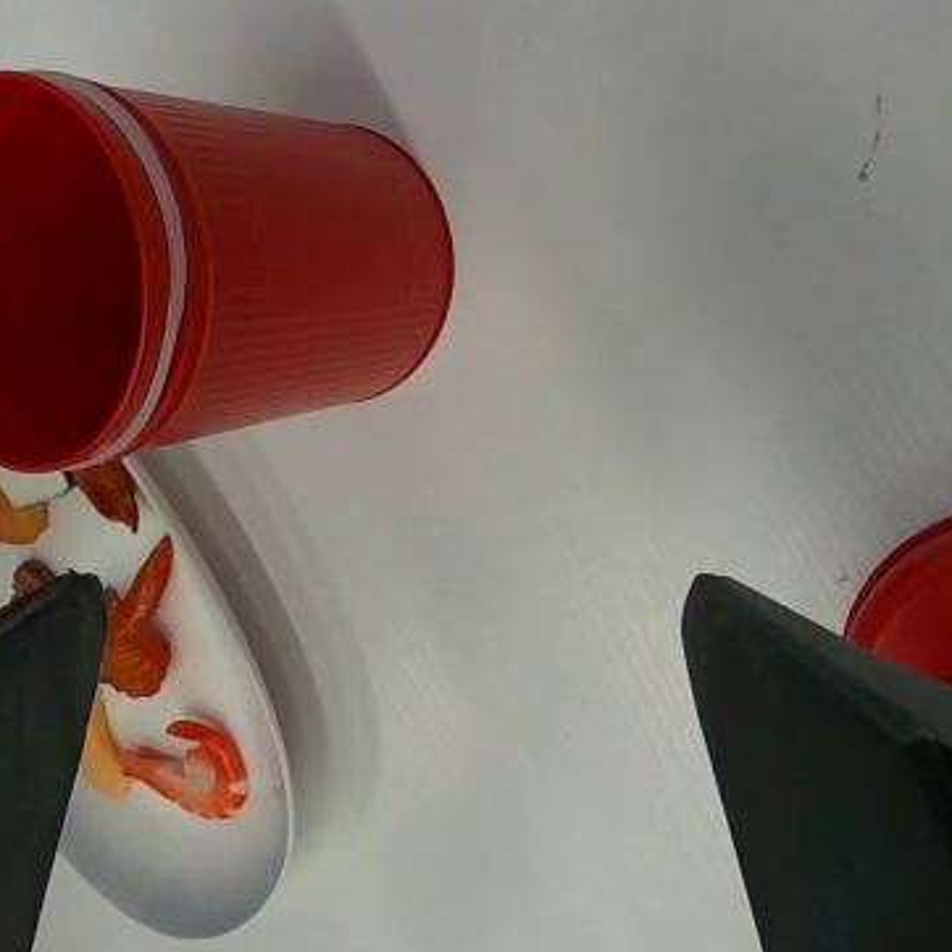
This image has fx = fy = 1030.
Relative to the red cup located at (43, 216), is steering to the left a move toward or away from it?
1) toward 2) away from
1
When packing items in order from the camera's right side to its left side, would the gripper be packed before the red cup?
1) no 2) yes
2
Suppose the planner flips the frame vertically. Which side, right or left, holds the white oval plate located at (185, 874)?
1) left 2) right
1
